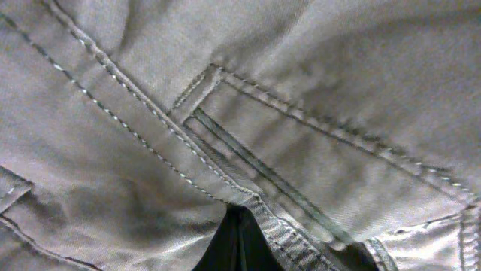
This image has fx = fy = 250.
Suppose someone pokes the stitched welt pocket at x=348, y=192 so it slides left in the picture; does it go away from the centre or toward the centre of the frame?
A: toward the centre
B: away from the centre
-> A: toward the centre
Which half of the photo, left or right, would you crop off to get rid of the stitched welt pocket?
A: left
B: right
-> B: right
